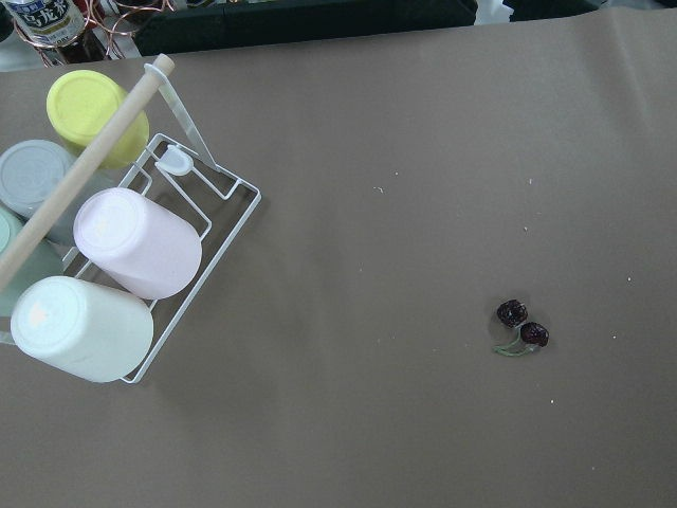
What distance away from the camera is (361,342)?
0.491 meters

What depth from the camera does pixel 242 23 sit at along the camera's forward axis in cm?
54.0

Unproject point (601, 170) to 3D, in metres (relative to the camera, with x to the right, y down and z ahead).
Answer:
(0.289, -0.095, 0.542)

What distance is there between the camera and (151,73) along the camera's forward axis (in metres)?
0.358

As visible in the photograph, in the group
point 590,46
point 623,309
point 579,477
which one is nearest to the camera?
point 579,477

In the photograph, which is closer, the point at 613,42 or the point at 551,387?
the point at 551,387

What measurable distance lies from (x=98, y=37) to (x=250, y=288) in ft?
1.264

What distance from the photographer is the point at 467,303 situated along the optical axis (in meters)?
0.503

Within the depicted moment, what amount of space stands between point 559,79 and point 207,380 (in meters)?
0.510

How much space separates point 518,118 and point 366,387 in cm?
34.3

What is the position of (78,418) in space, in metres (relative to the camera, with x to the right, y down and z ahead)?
(-0.248, 0.154, 0.467)

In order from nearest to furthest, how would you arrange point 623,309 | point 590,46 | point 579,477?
1. point 579,477
2. point 623,309
3. point 590,46

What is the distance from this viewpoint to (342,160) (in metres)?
0.538

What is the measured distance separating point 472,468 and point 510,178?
30.1 cm

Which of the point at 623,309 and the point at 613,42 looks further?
the point at 613,42

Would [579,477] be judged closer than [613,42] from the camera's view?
Yes

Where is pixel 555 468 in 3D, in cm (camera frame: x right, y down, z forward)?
(20.6, 20.1, 46.7)

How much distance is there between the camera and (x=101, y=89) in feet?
1.222

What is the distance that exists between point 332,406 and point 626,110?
0.466 meters

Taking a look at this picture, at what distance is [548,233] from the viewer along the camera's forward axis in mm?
523

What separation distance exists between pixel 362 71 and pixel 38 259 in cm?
38.3

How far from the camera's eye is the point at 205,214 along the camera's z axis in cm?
51.8

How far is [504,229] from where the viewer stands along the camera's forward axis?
52.3 cm
